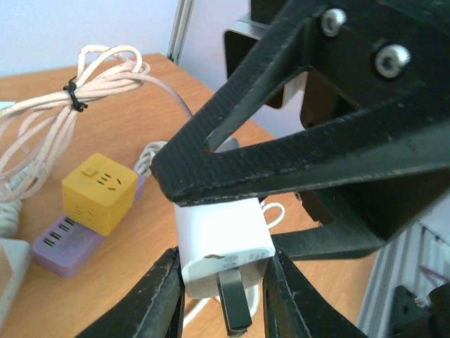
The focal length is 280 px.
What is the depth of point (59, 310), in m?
0.282
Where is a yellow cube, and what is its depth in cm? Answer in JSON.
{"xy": [98, 191], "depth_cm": 28.8}
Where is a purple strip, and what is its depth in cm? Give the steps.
Pixel: (67, 243)
Edge pixels: (47, 229), (85, 261)
Span in pixels = √((85 − 47)² + (261 − 229)²) = 50 px
Physical span ≈ 5.5 cm
Distance = focal length × physical span / span in pixels = 280 × 5.5 / 50 = 30.8 cm
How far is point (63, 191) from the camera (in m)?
0.288
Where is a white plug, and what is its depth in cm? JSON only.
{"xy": [223, 236], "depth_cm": 7.8}
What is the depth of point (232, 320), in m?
0.077
